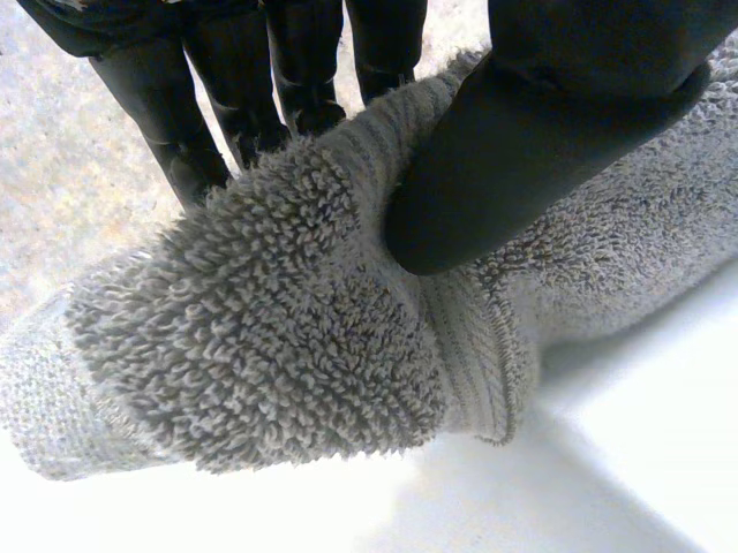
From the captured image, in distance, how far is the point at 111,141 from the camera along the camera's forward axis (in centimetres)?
56.3

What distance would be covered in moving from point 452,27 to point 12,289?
0.727 m

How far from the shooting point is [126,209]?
0.586 metres

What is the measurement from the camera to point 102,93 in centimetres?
55.0

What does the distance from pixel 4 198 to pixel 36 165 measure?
54 mm

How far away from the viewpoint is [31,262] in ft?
1.828

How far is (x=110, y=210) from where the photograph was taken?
1.899ft

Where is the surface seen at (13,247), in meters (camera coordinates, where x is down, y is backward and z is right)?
(-0.040, -0.546, -0.435)

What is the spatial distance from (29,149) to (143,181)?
125mm

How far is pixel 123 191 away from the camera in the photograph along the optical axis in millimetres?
580

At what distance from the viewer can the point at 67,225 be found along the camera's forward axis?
1.849ft

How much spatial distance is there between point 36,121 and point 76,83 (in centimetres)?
6.5

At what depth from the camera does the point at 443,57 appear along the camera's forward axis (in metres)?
0.720

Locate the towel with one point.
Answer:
(266, 369)

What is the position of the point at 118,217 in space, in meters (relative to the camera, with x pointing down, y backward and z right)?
(-0.082, -0.584, -0.327)
